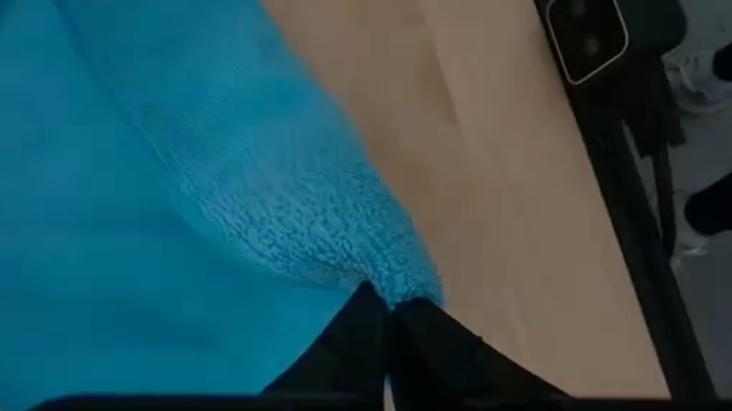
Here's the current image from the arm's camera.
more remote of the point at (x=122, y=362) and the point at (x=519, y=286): the point at (x=519, y=286)
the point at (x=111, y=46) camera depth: 202mm
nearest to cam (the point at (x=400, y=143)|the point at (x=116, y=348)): the point at (x=116, y=348)
